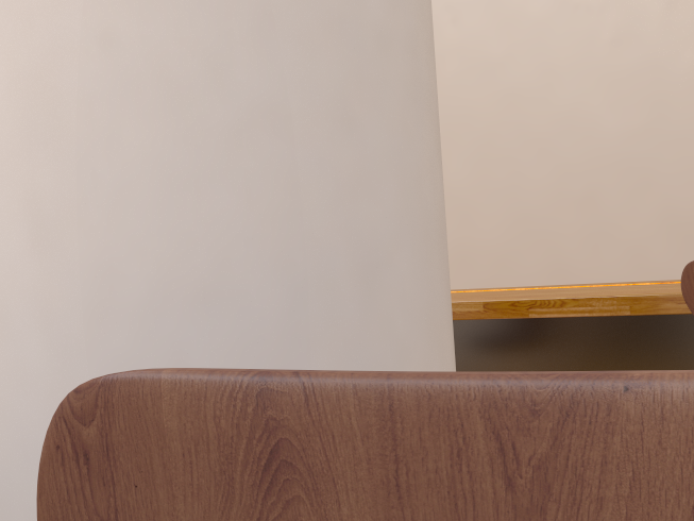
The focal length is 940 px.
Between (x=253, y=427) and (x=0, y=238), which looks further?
(x=0, y=238)

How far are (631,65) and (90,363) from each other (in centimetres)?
454

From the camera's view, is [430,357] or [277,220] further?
[430,357]

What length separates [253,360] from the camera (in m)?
0.59

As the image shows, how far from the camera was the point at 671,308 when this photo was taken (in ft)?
7.34

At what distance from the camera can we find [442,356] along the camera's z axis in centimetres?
71

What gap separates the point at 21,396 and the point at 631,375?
416 millimetres

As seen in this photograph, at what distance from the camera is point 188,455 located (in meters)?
0.40

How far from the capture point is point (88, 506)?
1.38 ft

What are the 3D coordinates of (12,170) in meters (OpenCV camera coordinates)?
(-0.22, -0.06, 0.60)

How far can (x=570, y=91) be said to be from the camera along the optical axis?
16.0 ft

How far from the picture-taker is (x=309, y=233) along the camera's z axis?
0.61 metres

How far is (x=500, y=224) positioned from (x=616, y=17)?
46.6 inches

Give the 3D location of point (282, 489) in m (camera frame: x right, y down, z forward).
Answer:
(-0.03, 0.09, 0.38)

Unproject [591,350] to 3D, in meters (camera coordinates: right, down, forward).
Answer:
(0.78, 0.29, 3.05)

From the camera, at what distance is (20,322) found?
601 mm

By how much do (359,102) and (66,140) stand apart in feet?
0.64

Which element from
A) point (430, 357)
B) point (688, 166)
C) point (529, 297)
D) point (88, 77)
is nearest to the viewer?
point (88, 77)

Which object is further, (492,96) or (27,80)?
(492,96)

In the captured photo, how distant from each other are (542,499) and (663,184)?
4601 millimetres

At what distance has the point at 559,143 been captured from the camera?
16.1ft

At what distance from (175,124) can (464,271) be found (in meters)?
4.64

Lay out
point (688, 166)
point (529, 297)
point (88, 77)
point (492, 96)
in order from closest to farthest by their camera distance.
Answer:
1. point (88, 77)
2. point (529, 297)
3. point (688, 166)
4. point (492, 96)
